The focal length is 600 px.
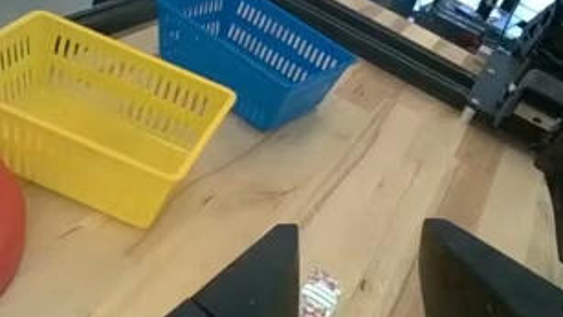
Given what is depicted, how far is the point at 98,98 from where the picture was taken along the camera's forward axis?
17.40 inches

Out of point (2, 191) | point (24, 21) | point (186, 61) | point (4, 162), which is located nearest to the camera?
point (2, 191)

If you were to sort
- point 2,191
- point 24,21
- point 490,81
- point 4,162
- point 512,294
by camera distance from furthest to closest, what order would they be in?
1. point 490,81
2. point 24,21
3. point 4,162
4. point 2,191
5. point 512,294

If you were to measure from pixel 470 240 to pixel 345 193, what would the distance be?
1.209ft

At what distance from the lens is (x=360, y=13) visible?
2.435 feet

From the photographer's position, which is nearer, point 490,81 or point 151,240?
point 151,240

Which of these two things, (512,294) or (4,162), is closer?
(512,294)

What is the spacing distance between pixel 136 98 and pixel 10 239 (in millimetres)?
158

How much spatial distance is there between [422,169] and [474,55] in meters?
0.323

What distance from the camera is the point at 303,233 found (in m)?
0.411

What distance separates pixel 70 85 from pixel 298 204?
188 mm

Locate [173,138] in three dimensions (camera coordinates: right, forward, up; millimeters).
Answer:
(-79, 442, 15)

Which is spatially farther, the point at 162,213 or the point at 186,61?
the point at 186,61

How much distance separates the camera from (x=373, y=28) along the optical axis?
715 millimetres

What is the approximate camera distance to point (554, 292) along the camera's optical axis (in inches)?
2.93

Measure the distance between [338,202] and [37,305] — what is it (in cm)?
22.4

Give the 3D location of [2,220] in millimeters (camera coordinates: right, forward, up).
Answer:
(-142, 311, -32)

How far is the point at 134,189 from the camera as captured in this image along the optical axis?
1.126 feet

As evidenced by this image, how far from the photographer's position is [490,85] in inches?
26.06

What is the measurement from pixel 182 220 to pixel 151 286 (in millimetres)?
58

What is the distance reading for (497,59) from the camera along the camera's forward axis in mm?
724

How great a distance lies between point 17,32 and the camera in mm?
395

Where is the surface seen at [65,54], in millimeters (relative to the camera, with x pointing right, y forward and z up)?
(-154, 430, 75)
